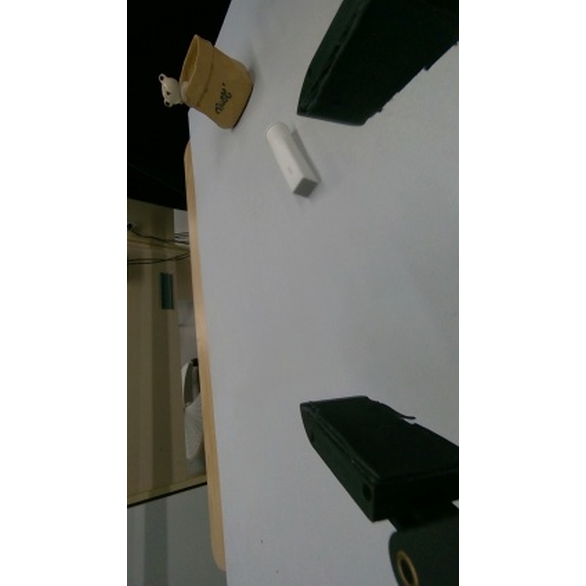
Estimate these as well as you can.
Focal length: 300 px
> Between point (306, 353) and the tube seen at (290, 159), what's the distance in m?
A string stretched from point (306, 353) to the tube seen at (290, 159) would measure 0.174 m.
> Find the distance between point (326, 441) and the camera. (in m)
From the viewpoint of this photo, point (326, 441) is 0.073 m away.
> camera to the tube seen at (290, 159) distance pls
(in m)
Relative to the camera, the tube seen at (290, 159) sits at a depth of 0.272 m.
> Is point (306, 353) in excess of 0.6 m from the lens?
nope
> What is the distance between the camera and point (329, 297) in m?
From the lens, point (329, 297) is about 0.243 m away.
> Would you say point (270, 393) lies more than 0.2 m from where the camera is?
yep
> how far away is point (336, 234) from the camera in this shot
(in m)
The distance from the camera to point (336, 234) is 0.243 m.
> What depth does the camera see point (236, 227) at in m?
The depth of point (236, 227) is 0.395 m.
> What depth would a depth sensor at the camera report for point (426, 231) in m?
The depth of point (426, 231) is 0.181 m.
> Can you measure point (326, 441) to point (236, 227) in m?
As the crow flies, point (326, 441) to point (236, 227) is 0.354 m.
